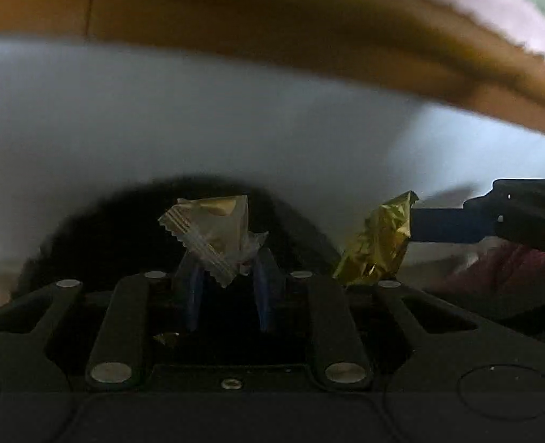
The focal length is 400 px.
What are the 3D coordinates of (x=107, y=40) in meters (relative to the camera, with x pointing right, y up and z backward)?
(-0.067, 0.073, -0.142)

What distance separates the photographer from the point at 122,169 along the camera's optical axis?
279mm

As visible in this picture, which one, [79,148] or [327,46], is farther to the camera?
[79,148]

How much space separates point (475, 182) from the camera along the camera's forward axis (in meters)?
0.504

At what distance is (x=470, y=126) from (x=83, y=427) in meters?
0.375

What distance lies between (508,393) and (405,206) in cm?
15.1

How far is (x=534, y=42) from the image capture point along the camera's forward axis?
20.1cm

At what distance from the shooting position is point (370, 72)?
0.651 feet

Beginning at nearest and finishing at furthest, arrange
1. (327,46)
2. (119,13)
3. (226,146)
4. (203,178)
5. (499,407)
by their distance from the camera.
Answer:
(499,407) → (119,13) → (327,46) → (226,146) → (203,178)

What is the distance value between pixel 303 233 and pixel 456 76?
19.0 centimetres

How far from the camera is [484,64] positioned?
0.620 feet

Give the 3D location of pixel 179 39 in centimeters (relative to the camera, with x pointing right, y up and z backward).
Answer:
(-3.8, 7.5, -15.2)

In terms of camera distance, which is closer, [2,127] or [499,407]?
[499,407]

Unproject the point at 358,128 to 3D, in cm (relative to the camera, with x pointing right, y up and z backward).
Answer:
(6.6, 6.9, -29.4)

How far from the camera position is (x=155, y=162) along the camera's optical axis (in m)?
0.280

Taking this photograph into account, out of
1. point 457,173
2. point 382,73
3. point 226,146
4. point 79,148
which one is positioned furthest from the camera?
point 457,173

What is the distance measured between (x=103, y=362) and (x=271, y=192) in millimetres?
306

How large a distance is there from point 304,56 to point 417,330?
142 millimetres

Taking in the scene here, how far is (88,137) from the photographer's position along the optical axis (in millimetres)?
232

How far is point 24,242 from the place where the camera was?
37.3 centimetres

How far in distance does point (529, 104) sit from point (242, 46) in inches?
9.38

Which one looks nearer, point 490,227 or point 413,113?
point 490,227

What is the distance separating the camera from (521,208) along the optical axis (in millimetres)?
171
